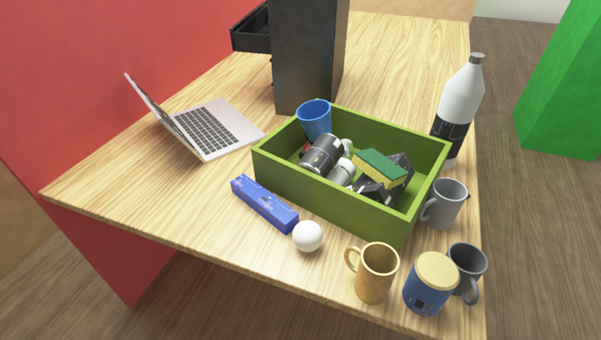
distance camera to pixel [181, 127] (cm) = 101.1
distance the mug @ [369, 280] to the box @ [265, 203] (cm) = 30.0
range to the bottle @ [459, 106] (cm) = 73.4
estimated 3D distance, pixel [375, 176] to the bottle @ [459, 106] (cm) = 27.2
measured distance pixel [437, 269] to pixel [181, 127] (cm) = 85.2
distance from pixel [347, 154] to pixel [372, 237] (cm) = 27.1
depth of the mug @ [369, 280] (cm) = 53.4
